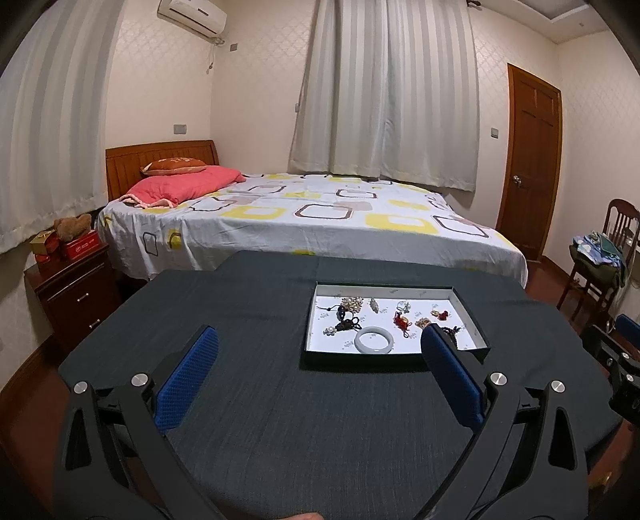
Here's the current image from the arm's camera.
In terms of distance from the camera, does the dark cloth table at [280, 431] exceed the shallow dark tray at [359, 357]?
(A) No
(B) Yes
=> (A) No
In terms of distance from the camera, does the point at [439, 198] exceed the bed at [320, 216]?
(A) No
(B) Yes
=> (B) Yes
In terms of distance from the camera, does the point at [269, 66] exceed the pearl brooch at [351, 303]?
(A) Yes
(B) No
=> (A) Yes
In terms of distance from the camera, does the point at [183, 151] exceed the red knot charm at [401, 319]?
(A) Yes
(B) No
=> (A) Yes
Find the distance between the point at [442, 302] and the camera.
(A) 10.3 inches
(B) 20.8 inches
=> (B) 20.8 inches
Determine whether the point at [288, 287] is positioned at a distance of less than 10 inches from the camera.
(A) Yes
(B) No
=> (B) No
